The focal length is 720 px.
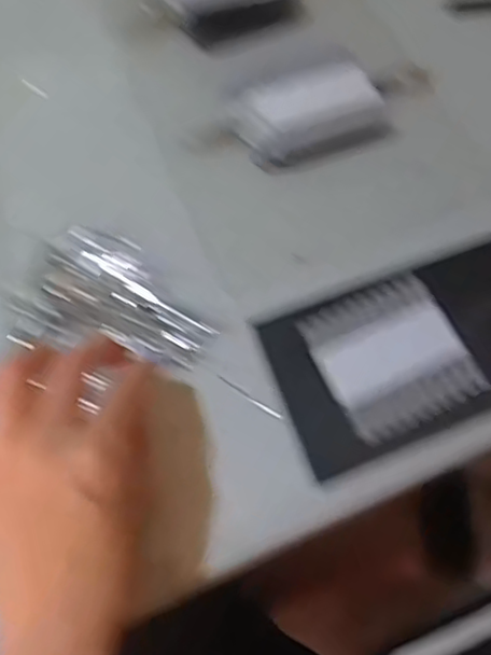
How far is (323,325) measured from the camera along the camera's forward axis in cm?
42.8

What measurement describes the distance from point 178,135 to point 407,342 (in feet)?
0.710

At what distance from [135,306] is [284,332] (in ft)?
0.298

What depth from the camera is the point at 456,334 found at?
1.377 ft

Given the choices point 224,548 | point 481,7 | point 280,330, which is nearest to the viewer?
point 224,548

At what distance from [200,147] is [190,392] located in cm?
17.4

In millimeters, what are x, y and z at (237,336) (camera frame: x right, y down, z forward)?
(-4, 5, 432)

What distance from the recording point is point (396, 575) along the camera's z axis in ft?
2.430

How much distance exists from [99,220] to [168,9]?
0.188 metres

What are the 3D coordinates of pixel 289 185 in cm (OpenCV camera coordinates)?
(2.9, -9.4, 47.2)

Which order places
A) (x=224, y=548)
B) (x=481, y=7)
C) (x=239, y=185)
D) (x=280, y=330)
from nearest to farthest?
(x=224, y=548), (x=280, y=330), (x=239, y=185), (x=481, y=7)

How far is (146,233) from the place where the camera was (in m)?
0.463

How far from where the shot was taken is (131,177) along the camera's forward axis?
0.480m

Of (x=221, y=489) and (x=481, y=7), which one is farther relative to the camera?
(x=481, y=7)

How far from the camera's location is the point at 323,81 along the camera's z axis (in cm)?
50.1

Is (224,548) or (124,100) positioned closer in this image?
(224,548)

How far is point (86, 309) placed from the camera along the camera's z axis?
441mm

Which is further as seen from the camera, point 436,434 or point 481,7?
point 481,7

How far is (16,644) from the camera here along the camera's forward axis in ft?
1.035

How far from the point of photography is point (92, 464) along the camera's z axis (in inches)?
12.49

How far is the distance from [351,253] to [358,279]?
19mm

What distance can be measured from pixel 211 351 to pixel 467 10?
359 mm

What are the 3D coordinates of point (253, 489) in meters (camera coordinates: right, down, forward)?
(0.005, 0.085, 0.397)
